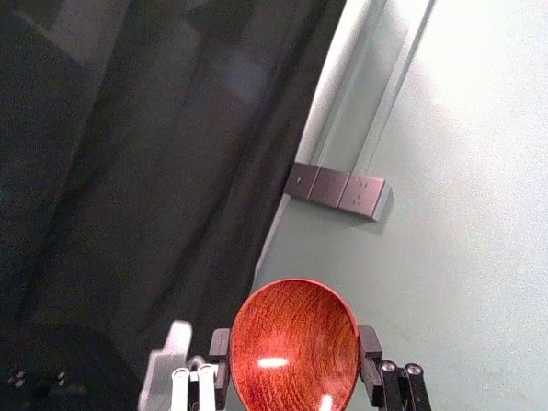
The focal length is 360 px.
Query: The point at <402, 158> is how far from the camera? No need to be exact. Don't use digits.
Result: Thirty-one inches.
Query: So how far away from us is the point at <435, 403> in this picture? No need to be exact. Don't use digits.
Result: Twenty-five inches.
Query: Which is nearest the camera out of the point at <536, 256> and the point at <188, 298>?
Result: The point at <536, 256>.
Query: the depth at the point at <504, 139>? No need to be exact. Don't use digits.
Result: Twenty-seven inches.
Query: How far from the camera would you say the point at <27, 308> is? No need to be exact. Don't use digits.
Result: Twenty-six inches.
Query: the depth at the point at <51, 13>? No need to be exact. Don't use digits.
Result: Twenty-four inches.
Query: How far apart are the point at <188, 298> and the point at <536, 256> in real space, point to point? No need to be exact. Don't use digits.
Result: Twenty-seven inches.
